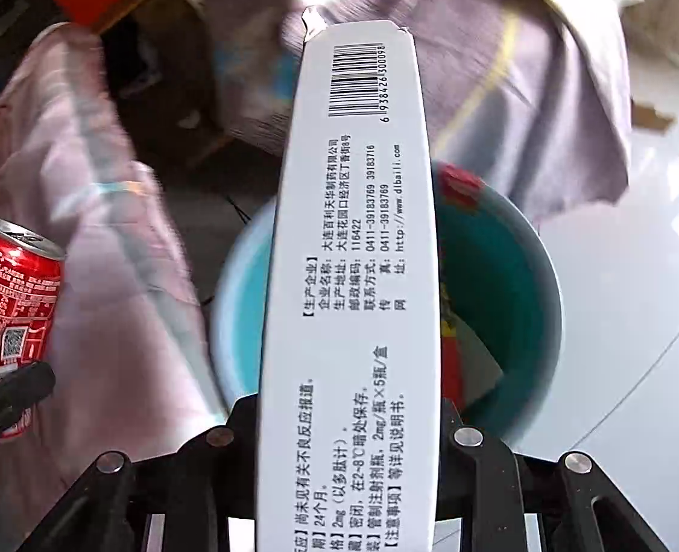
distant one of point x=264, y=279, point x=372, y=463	point x=264, y=279
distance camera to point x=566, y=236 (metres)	0.64
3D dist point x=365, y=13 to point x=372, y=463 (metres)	0.30
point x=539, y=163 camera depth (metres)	0.38
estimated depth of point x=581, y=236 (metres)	0.63
